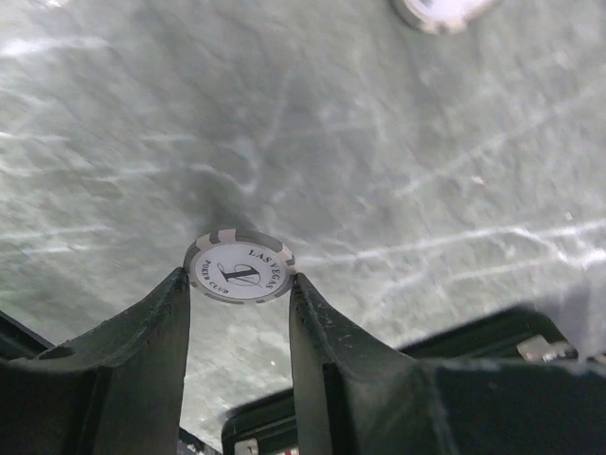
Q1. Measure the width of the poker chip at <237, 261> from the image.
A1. 38 mm.

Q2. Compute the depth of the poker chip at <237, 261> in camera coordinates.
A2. 140 mm.

